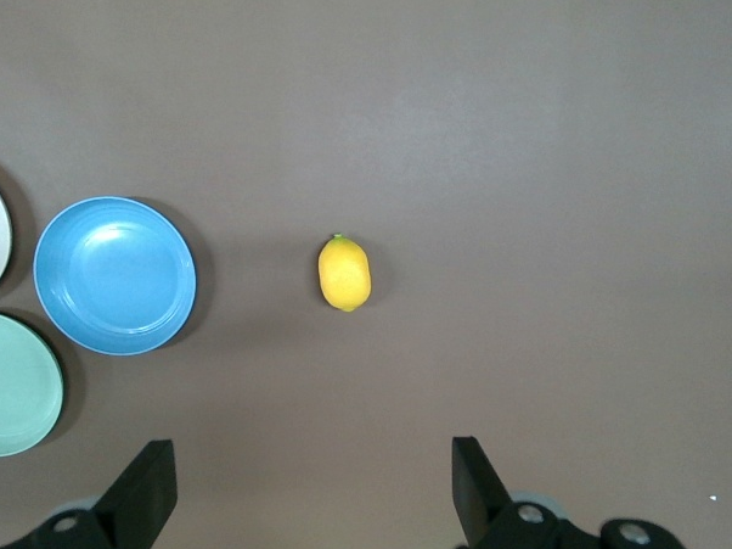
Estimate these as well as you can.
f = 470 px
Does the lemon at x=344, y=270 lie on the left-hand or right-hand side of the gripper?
right
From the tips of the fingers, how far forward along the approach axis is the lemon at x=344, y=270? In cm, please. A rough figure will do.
37
